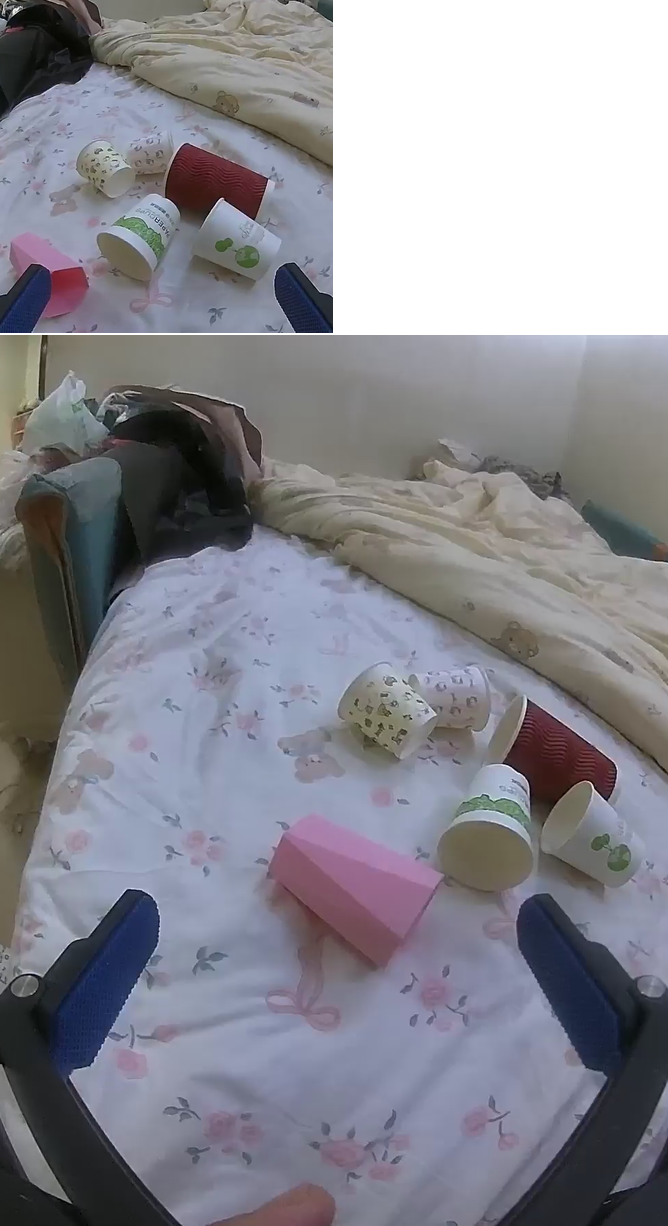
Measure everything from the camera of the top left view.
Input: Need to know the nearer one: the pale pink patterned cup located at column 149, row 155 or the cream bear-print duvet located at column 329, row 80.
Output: The pale pink patterned cup
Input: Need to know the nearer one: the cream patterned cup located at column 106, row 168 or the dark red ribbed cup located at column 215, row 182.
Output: The dark red ribbed cup
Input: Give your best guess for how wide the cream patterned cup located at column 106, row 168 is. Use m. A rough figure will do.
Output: 0.06 m
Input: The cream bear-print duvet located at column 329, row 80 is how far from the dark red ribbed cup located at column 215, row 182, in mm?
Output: 421 mm
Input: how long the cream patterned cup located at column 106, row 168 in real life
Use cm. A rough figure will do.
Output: 9 cm
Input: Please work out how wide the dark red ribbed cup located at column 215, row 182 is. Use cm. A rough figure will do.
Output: 7 cm
